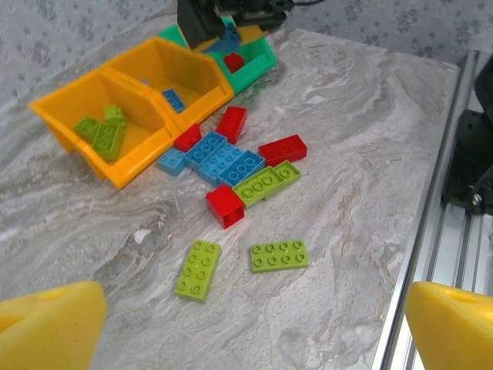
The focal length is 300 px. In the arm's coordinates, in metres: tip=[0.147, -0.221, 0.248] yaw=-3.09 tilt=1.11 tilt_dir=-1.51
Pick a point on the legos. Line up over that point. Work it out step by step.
Legos: at (223, 158)
Spot straight below the gripper: below the image
Error right in the image ≈ -0.049 m
Error up in the image ≈ 0.264 m
Image right, in the arm's axes = (cos(yaw), sin(yaw)) = (cos(-3.09), sin(-3.09)) = (-0.999, -0.052)
Image up, in the arm's axes = (-sin(yaw), cos(yaw)) = (0.052, -0.999)
Move = error right × image right + error up × image up = -0.049 × (-0.999, -0.052) + 0.264 × (0.052, -0.999) = (0.063, -0.261) m
New position = tip + move = (0.147, -0.221) + (0.063, -0.261) = (0.210, -0.482) m
Distance to move = √(0.063² + (-0.261)²) = 0.268 m
Lined up before moving (within 0.02 m)? 0.268 ≥ 0.02, so no
